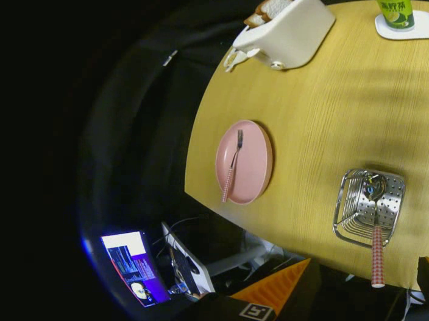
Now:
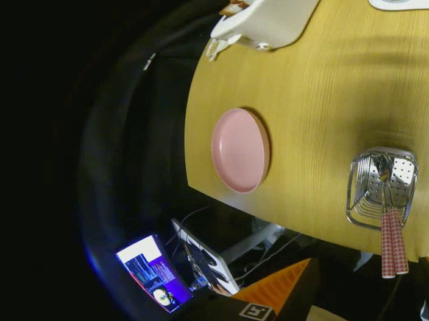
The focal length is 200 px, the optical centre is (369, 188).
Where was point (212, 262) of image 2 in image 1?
[196, 271]
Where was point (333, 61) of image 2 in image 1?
[338, 87]
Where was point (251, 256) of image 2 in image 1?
[236, 274]
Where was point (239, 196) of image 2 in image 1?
[235, 207]
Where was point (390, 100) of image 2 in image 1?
[385, 127]
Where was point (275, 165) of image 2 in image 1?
[274, 179]
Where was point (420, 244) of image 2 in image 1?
[406, 268]
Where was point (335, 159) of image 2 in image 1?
[329, 180]
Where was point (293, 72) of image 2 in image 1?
[301, 94]
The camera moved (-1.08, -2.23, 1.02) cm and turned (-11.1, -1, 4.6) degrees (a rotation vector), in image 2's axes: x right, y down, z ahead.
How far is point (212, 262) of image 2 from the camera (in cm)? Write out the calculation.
In image 1: (196, 271)
Lens distortion: too large to triangulate
Estimated depth ~ 67.8 cm
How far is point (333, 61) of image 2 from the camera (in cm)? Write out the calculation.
In image 1: (338, 87)
Lens distortion: too large to triangulate
Estimated depth ~ 27.4 cm
